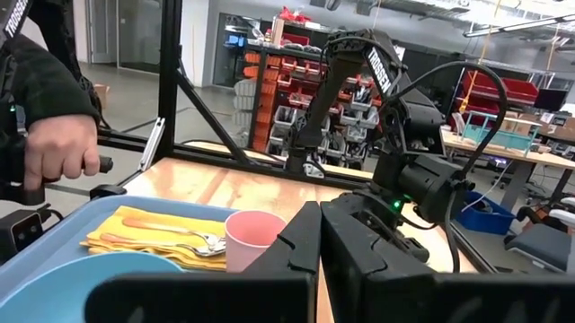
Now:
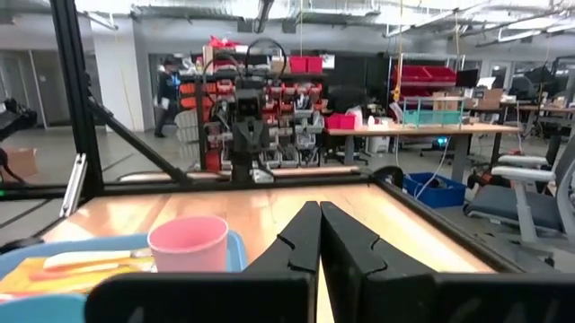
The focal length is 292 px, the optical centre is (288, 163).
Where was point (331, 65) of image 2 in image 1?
[399, 59]
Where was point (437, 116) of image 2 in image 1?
[503, 137]
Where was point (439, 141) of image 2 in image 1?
[497, 161]
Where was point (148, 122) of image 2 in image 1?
[207, 79]
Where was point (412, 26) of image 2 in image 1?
[501, 29]
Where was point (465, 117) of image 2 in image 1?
[535, 144]
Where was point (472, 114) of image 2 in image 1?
[543, 141]
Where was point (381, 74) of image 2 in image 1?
[451, 76]
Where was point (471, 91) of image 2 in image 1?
[550, 115]
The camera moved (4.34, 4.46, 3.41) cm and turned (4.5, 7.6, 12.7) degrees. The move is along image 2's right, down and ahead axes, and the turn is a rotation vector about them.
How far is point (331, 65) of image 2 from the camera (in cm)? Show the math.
In image 1: (399, 59)
Lens distortion: small
With the camera's turn undone = (399, 59) rotated by (-4.5, -7.6, -12.7) degrees = (333, 71)
Disparity in y = 71 - 65 = 6 px, too small to triangulate
Estimated depth ~ 389.2 cm
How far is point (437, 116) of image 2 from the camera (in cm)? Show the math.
In image 1: (503, 137)
Lens distortion: small
With the camera's turn undone = (503, 137) rotated by (-4.5, -7.6, -12.7) degrees = (440, 123)
Disparity in y = 123 - 116 = 7 px, too small to triangulate
Estimated depth ~ 252.4 cm
